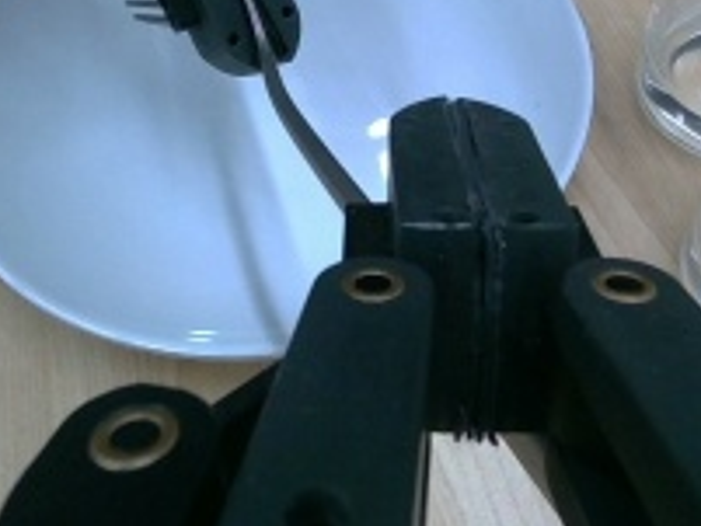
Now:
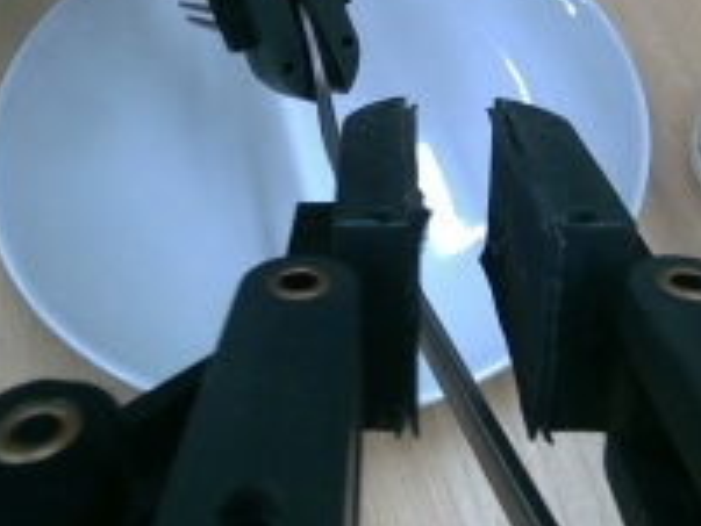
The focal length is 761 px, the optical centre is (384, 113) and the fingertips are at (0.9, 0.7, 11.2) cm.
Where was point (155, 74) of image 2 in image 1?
[101, 53]
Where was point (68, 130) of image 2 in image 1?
[21, 109]
